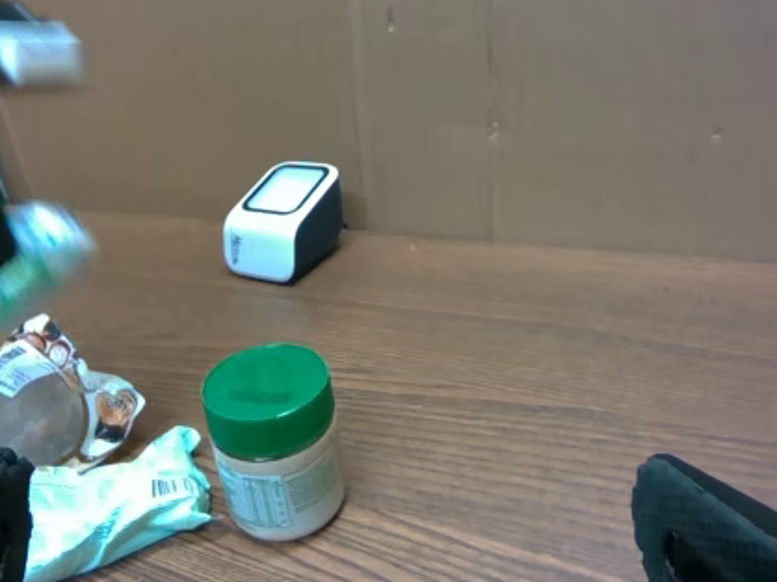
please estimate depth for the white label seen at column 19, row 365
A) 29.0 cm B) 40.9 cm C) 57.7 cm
B
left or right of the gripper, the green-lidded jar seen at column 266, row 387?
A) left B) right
A
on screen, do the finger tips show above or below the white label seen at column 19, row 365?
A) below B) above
A
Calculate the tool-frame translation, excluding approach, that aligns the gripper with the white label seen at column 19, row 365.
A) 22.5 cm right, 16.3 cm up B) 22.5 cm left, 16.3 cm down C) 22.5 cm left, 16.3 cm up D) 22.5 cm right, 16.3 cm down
B
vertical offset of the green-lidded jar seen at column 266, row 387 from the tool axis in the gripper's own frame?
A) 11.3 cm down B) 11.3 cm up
A
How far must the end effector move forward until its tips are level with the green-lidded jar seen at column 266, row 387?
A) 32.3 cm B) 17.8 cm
B
